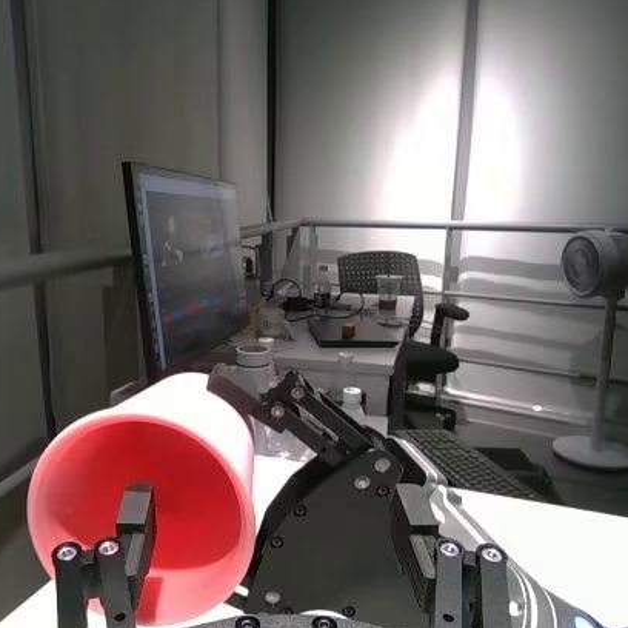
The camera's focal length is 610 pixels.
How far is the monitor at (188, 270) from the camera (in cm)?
118.0
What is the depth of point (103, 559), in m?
0.150
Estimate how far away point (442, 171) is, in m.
2.808
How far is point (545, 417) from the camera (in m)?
2.841
